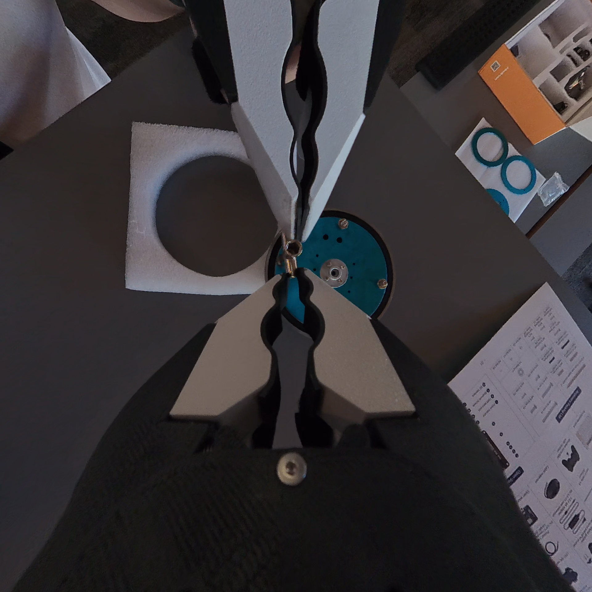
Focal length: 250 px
1. So how far away from us is the surface at 295,20 in this picture?
A) 0.094m
B) 0.187m
C) 0.373m
A
2. depth check: the surface at 39,403 beyond the surface at 418,99?
A) Yes
B) No
B
3. How far are the surface at 149,317 and the surface at 96,169 from each other?
A) 0.078m
B) 0.115m
B
4. Report the point-to-point distance between the surface at 405,314 and the surface at 295,20.
A) 0.095m
B) 0.187m
C) 0.369m
B
5. How much distance separates the camera from the surface at 163,322?
A) 0.099m
B) 0.338m
C) 0.054m
D) 0.183m
D
6. i need the depth for the surface at 405,314
A) 0.130m
B) 0.206m
B
7. Let me know the depth of the surface at 149,317.
A) 0.125m
B) 0.182m
C) 0.086m
B
